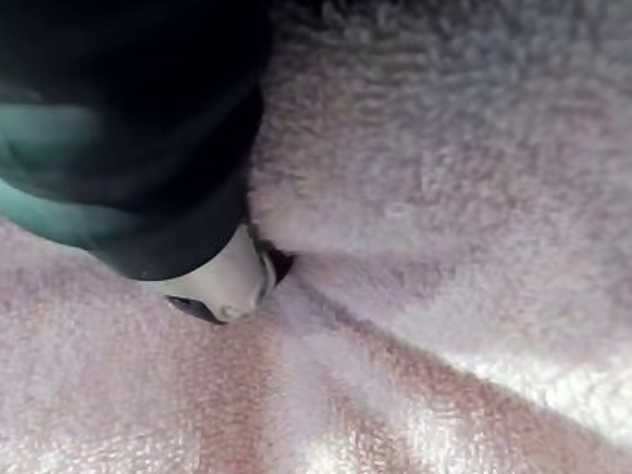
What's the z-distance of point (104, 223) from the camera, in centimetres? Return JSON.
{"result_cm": 7.1}

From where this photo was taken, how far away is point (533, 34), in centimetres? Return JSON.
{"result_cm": 8.0}

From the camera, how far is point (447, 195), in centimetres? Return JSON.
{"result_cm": 9.1}

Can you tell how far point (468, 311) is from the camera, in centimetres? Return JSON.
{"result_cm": 8.4}

